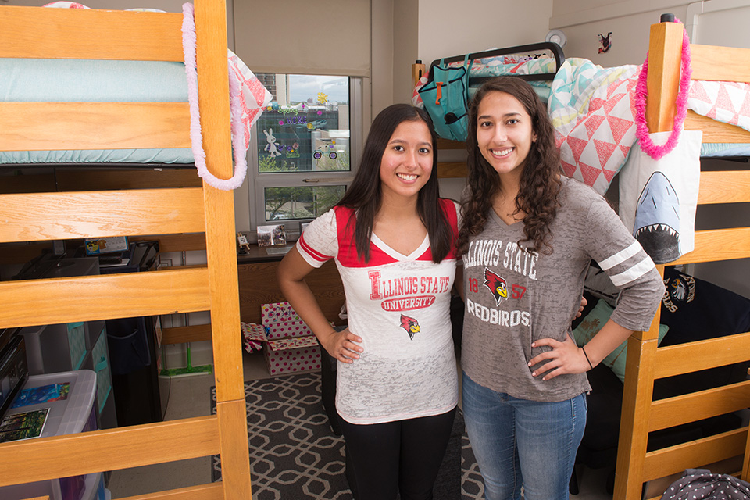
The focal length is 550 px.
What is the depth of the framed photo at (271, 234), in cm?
373.0
